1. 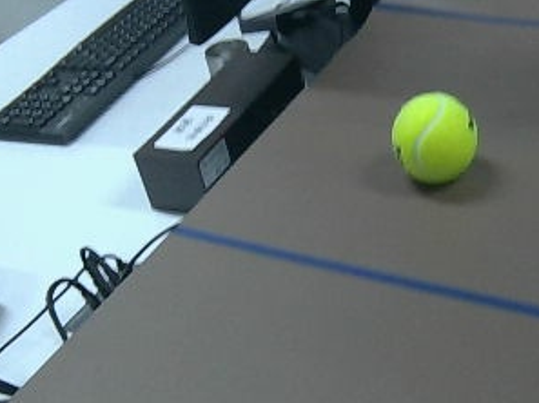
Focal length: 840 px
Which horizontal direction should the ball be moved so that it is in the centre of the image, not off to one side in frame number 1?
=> left
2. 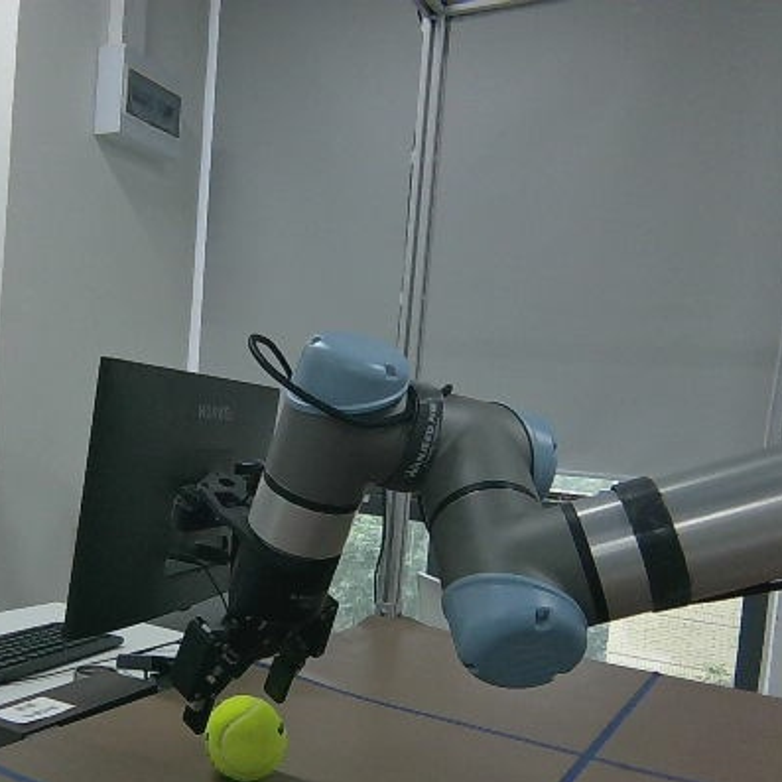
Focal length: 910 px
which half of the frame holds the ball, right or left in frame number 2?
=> left
